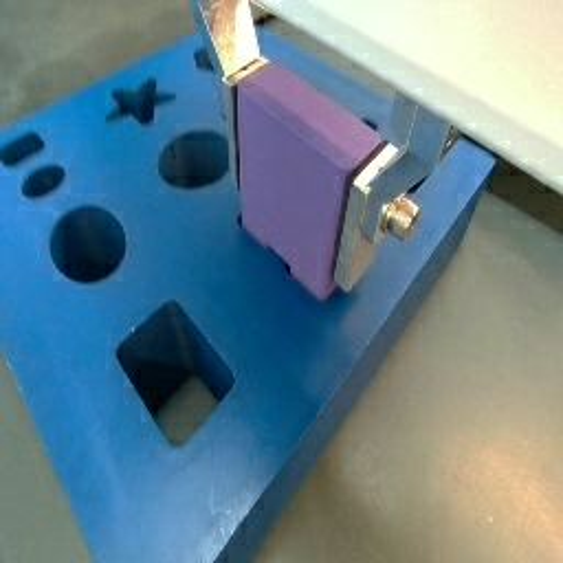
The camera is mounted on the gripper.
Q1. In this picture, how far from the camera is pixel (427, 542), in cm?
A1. About 14.6cm.

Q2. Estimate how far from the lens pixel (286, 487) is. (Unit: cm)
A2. About 13.0cm.

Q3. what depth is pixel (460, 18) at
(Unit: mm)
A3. About 64mm.

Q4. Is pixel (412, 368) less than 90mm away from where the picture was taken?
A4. Nope.

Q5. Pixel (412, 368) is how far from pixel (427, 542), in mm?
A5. About 62mm.

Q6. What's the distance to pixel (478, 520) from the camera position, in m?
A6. About 0.150m.

